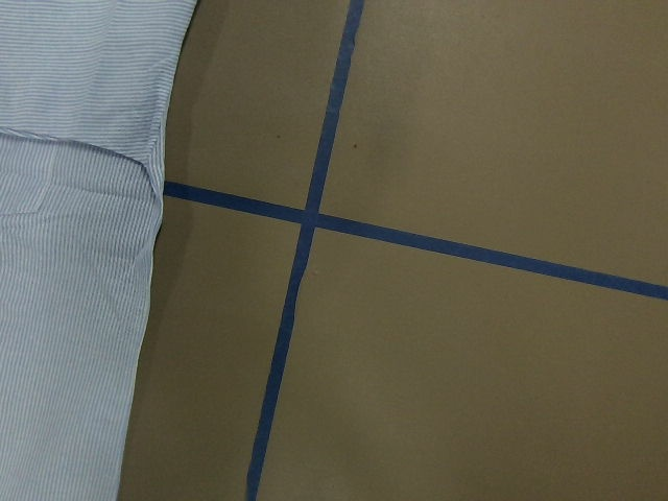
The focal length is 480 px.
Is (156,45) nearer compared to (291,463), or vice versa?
(156,45)

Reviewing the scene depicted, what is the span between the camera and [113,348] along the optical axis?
334 mm

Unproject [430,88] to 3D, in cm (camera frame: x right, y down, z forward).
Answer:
(6.8, -11.5, 34.4)

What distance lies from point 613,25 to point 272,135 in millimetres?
261

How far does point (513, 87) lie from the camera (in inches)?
13.70

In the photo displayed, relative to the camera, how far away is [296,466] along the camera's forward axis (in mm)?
350

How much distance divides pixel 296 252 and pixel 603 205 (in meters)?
0.229

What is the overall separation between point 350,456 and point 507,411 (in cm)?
12.1

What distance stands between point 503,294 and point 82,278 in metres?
0.299

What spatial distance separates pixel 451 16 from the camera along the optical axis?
343 millimetres

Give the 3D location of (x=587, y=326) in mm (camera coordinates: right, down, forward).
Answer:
(188, 58, 360)

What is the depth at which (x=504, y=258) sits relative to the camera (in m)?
0.353

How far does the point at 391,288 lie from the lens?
34.8 centimetres

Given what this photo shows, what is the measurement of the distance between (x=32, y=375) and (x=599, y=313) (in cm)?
40.9

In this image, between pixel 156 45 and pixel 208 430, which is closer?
pixel 156 45

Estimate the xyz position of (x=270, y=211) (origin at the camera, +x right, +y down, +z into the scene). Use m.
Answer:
(-0.045, -0.027, 0.340)

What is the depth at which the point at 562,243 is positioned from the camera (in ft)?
1.168

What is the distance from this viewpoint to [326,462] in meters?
0.351

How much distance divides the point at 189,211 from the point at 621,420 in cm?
35.7

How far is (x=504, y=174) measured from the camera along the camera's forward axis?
35.1cm
